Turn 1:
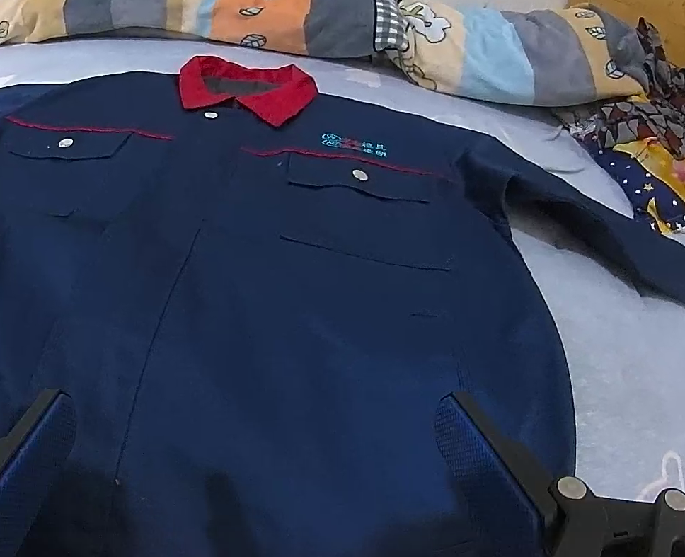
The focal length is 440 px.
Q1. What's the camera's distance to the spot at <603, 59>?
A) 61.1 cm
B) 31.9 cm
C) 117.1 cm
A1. A

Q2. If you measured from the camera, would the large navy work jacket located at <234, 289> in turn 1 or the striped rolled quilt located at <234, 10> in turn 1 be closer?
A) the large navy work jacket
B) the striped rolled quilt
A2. A

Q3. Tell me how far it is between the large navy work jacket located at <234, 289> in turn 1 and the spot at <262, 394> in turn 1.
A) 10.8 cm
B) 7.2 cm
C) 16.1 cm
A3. B

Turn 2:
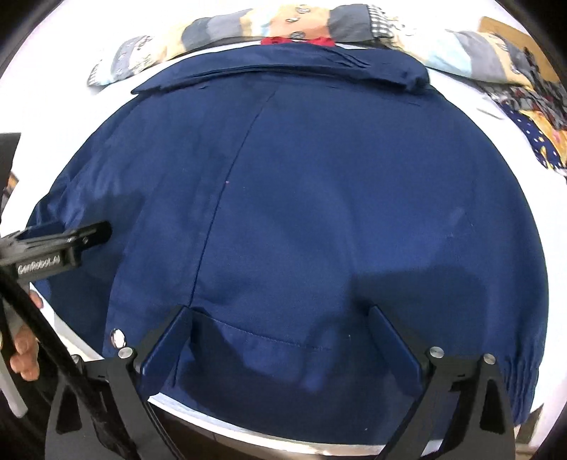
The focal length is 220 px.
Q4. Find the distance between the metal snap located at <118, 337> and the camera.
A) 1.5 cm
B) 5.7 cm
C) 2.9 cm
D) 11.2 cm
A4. D

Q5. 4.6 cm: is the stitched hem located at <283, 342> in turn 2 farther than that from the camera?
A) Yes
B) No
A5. A

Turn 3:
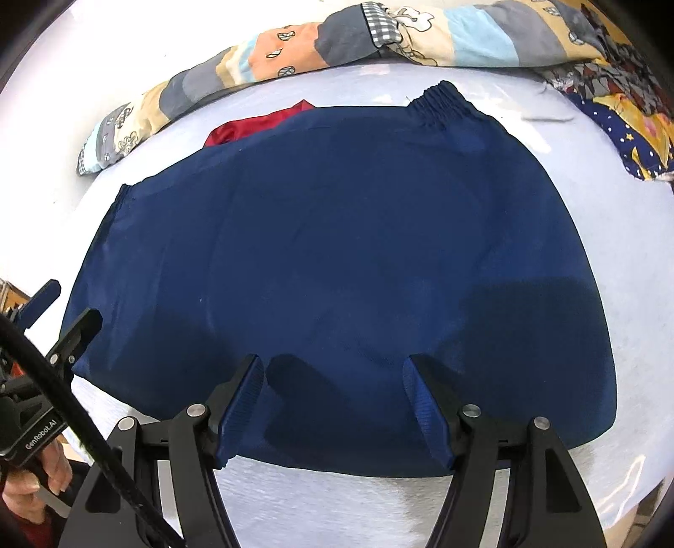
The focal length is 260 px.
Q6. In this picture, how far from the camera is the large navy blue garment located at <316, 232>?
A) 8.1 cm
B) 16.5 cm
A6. B

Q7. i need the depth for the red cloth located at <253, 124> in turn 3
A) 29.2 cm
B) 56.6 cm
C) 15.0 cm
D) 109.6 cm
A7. A

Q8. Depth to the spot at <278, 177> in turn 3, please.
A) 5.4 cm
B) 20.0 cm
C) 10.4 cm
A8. B

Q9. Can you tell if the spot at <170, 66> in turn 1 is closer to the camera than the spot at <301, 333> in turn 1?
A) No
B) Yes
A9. A

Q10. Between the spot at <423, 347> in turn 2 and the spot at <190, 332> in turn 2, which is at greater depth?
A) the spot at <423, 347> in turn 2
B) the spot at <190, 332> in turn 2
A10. B

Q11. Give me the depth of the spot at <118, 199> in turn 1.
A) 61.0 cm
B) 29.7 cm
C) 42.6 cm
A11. B

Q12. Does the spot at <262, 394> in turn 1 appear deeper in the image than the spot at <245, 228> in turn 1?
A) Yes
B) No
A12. B

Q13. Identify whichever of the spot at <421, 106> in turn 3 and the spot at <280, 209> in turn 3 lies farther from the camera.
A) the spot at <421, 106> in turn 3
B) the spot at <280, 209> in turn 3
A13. A

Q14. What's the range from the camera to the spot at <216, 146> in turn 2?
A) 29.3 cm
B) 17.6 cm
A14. B

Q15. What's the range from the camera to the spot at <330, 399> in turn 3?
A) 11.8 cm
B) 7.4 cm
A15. A

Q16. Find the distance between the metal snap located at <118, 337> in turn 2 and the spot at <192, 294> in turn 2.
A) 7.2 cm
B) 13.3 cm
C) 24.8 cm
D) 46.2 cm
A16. A

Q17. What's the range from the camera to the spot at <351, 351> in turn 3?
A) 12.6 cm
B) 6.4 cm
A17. A

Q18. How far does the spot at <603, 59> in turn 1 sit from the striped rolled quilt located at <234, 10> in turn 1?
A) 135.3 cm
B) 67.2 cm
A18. B

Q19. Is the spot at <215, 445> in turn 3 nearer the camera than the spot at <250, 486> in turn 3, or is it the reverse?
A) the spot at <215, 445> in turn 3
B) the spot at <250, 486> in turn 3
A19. A

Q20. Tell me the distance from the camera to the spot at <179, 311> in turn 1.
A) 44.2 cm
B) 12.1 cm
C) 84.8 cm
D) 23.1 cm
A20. D

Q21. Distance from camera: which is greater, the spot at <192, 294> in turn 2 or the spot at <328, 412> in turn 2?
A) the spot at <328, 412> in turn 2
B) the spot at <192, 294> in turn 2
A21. B

